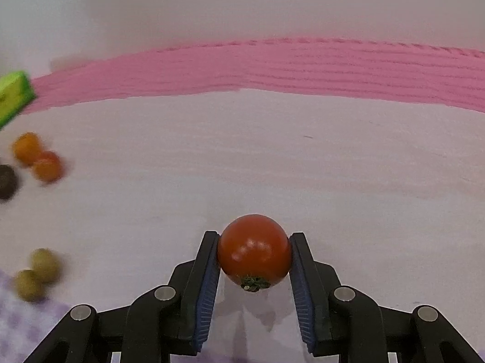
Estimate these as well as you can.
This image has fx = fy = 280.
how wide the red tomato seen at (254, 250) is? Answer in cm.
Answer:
2.8 cm.
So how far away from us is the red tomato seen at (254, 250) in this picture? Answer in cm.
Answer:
10.0 cm.
